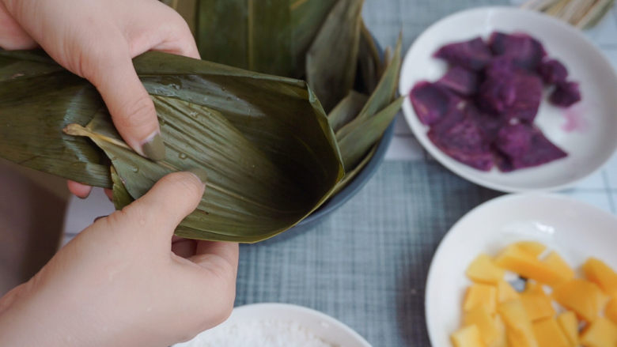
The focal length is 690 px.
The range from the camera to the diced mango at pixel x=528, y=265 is 17.6 inches.
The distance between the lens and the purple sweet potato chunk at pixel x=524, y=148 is 19.2 inches.
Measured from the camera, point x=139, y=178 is 14.2 inches away.
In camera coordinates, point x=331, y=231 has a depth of 18.9 inches.
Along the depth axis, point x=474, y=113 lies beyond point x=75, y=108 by 5.7 inches.
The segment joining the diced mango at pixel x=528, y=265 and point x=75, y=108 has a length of 11.5 inches.
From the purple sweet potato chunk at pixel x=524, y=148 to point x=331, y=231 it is 5.8 inches.
